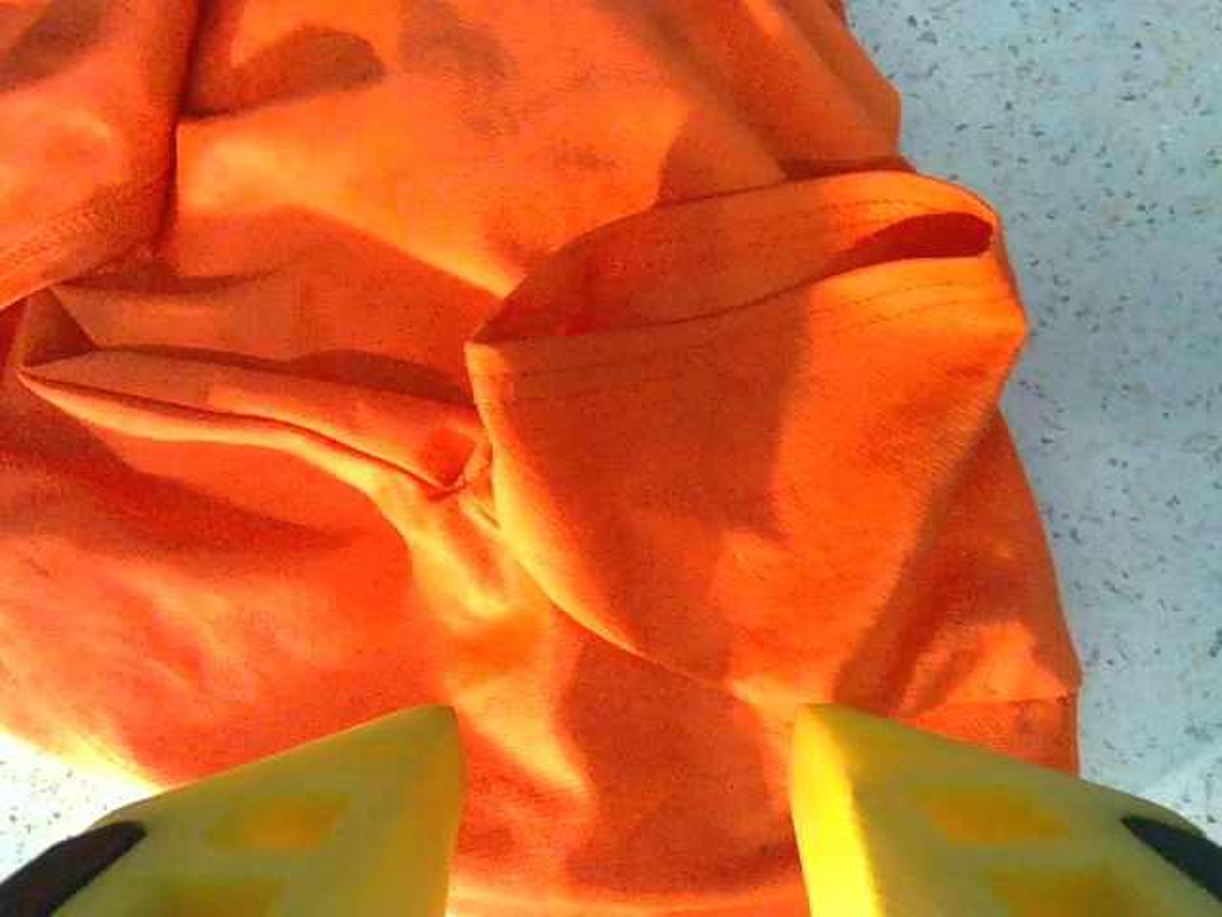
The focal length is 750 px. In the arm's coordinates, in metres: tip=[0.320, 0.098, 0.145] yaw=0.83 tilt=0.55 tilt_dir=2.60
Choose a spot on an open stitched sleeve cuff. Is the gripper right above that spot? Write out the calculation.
Open stitched sleeve cuff: at (764, 383)
Spot straight below the gripper: (668, 635)
Offset right in the image ~ 0.025 m
Offset up in the image ~ 0.063 m
Image right, in the arm's axes = (cos(yaw), sin(yaw)) = (cos(0.83), sin(0.83)) = (0.675, 0.738)
Image up, in the arm's axes = (-sin(yaw), cos(yaw)) = (-0.738, 0.675)
Move = offset right * image right + offset up * image up = 0.025 * (0.675, 0.738) + 0.063 * (-0.738, 0.675) = (-0.030, 0.061) m
Goal = tip + move = (0.320, 0.098) + (-0.030, 0.061) = (0.290, 0.159) m
Length of the move = sqrt((-0.030)**2 + 0.061**2) = 0.068 m
Lined up (within 0.02 m)? 0.068 >= 0.02, so no
